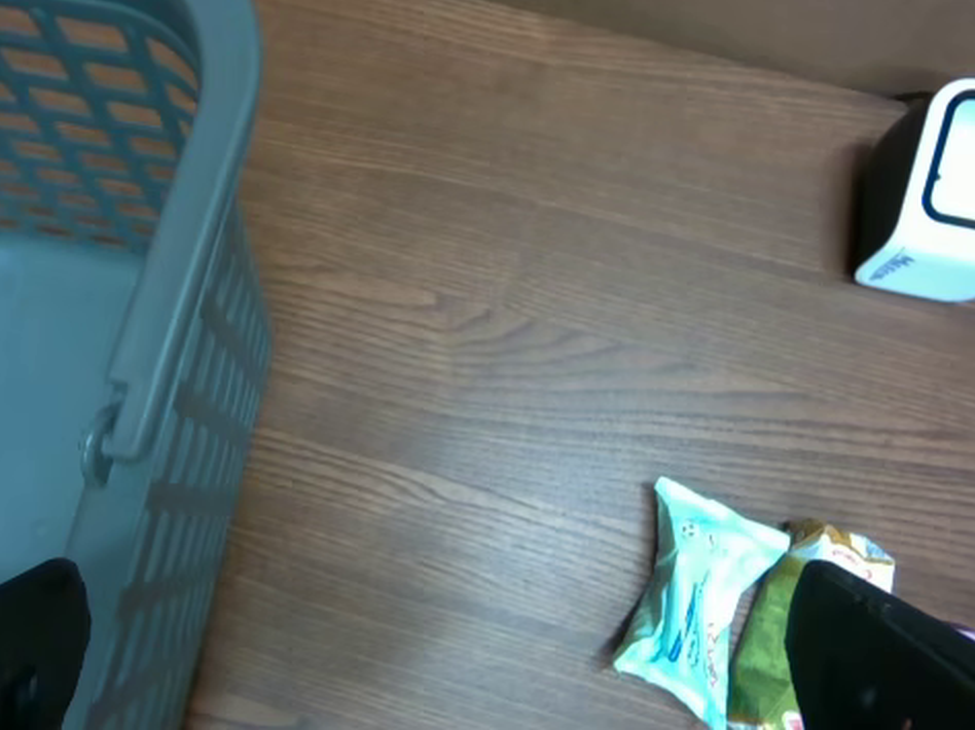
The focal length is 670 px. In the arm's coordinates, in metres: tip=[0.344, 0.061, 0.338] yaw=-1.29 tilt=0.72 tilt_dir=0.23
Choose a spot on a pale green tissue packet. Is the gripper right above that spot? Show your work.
Pale green tissue packet: pixel (718, 548)
Where the gripper would land: (401, 556)
Gap right in the picture ≈ 0.193 m
Gap up in the picture ≈ 0.006 m
Picture right, in the arm's axes = (cos(yaw), sin(yaw)) = (cos(-1.29), sin(-1.29)) = (0.277, -0.961)
Picture up, in the arm's axes = (-sin(yaw), cos(yaw)) = (0.961, 0.277)
Move = gap right × picture right + gap up × picture up = 0.193 × (0.277, -0.961) + 0.006 × (0.961, 0.277) = (0.059, -0.184) m
New position = tip + move = (0.344, 0.061) + (0.059, -0.184) = (0.403, -0.123) m
Length of the move = √(0.059² + (-0.184)²) = 0.193 m
Lined up (within 0.02 m)? 0.193 ≥ 0.02, so no
